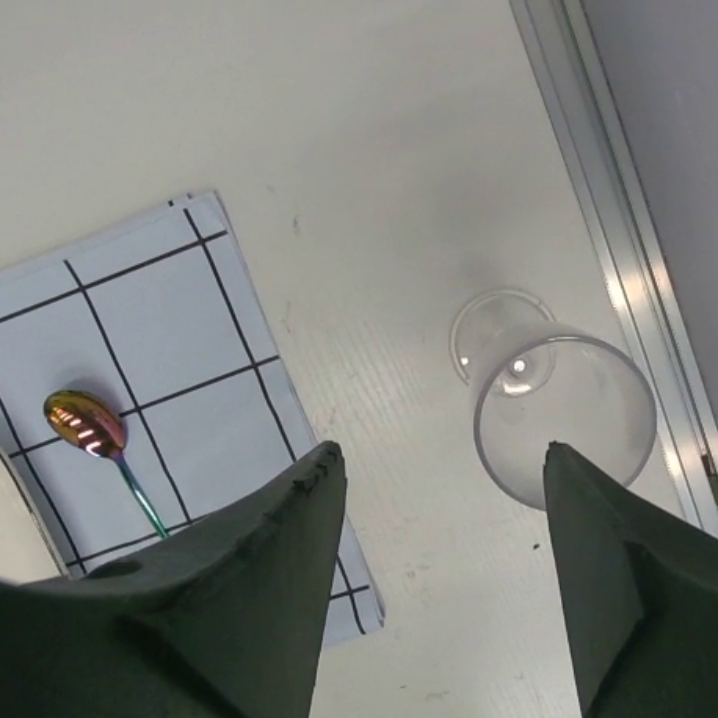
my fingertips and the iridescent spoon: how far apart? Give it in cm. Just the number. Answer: 31.4
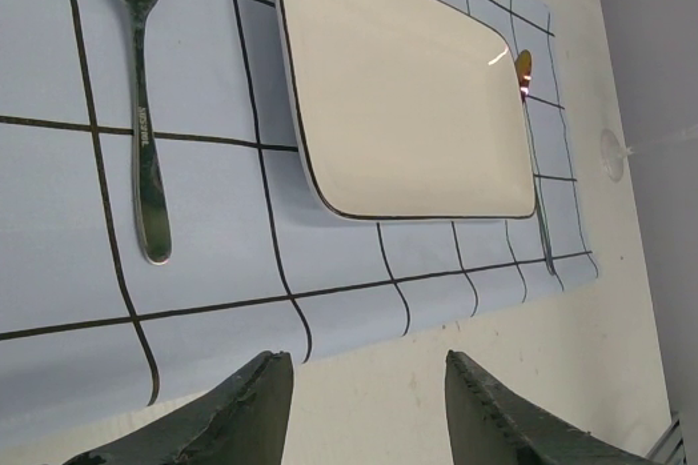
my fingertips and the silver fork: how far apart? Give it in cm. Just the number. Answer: 12.5
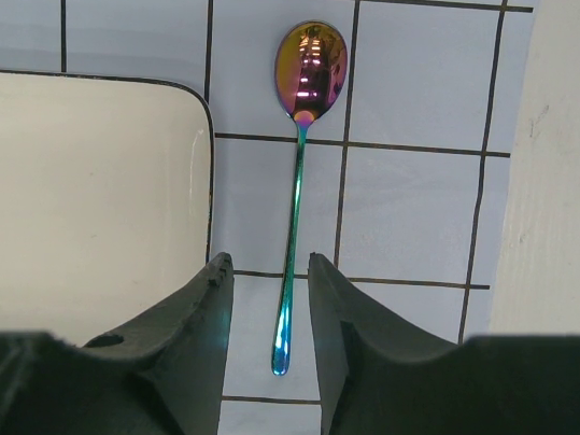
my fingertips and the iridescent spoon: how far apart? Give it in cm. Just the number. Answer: 12.3
